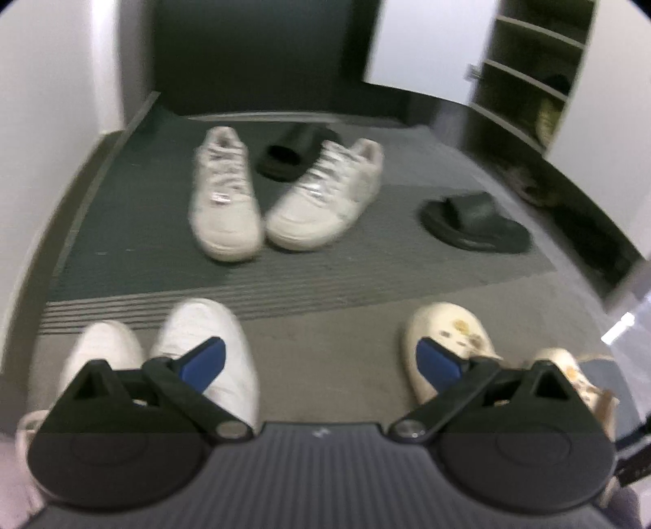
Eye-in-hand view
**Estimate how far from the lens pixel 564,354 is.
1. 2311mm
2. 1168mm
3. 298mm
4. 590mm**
3

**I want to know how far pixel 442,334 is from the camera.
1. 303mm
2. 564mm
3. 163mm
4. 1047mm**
1

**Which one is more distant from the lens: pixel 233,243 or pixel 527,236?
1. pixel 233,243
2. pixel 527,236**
2

